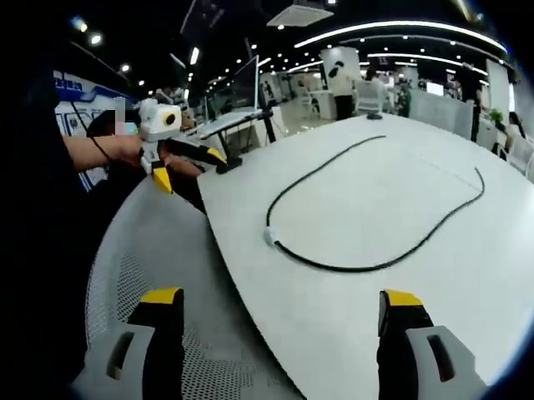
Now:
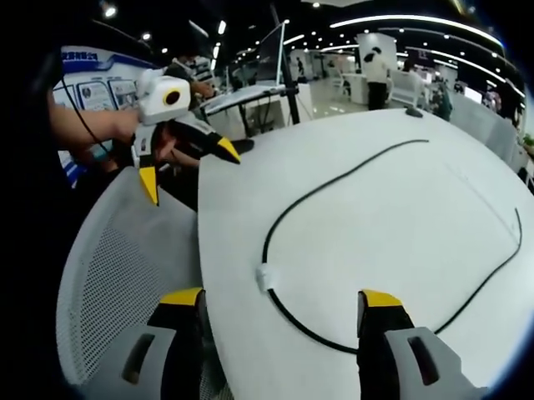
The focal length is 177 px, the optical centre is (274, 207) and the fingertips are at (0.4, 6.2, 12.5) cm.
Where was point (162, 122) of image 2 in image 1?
[161, 140]
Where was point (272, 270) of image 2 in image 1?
[276, 228]
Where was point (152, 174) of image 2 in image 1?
[164, 172]
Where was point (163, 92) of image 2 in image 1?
[163, 115]
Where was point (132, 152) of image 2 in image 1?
[142, 162]
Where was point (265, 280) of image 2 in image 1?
[271, 236]
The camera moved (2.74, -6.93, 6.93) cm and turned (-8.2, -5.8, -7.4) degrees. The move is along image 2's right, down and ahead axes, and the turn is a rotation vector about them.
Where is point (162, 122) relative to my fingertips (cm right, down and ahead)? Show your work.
Same point in image 1: (161, 140)
Lens distortion: too large to triangulate
Depth ~ 20.4 cm
Right of the camera ~ -16.9 cm
Down from the camera ~ -12.8 cm
Offset = (right, down, depth) - fingertips = (-16.9, -12.8, 20.4) - (0.4, 6.2, 12.5) = (-17.3, -19.0, 7.9) cm
If I closed now, would that point be between the fingertips? no
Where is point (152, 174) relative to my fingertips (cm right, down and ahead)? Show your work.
Same point in image 1: (164, 172)
Lens distortion: too large to triangulate
Depth ~ 17.6 cm
Right of the camera ~ -14.9 cm
Down from the camera ~ -4.0 cm
Offset = (right, down, depth) - fingertips = (-14.9, -4.0, 17.6) - (0.4, 6.2, 12.5) = (-15.3, -10.2, 5.1) cm
If I closed now, would that point be between the fingertips? no
